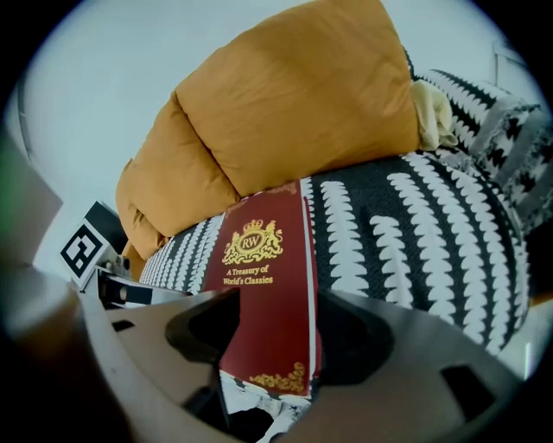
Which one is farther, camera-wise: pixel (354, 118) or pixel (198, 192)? When pixel (354, 118) and pixel (198, 192) are compared by camera distance, the farther is pixel (198, 192).
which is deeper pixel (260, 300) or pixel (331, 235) Seen from the camera, of pixel (260, 300) and pixel (331, 235) the further one is pixel (331, 235).
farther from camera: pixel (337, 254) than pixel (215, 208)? nope
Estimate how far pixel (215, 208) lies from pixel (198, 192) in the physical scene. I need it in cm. A straight line from pixel (198, 192) to pixel (215, 208) would be 7.1 cm long.
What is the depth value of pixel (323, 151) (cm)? The camera sees pixel (323, 151) at a depth of 23.1 cm.
